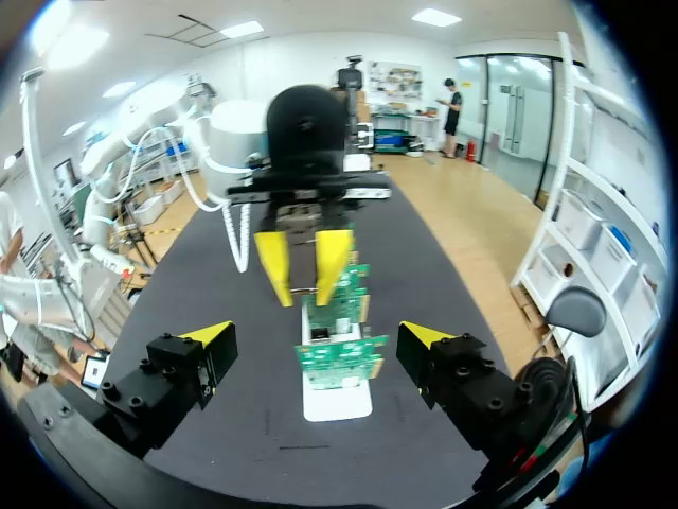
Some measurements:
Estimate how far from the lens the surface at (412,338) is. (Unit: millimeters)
90 millimeters
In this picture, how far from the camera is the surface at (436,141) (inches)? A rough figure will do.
146 inches
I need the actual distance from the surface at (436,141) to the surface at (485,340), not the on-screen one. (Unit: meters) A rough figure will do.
4.58 meters
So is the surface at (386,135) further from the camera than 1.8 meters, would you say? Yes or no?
yes
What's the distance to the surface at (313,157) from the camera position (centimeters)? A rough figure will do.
17 centimeters
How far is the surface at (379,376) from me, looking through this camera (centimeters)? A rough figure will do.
25 centimeters
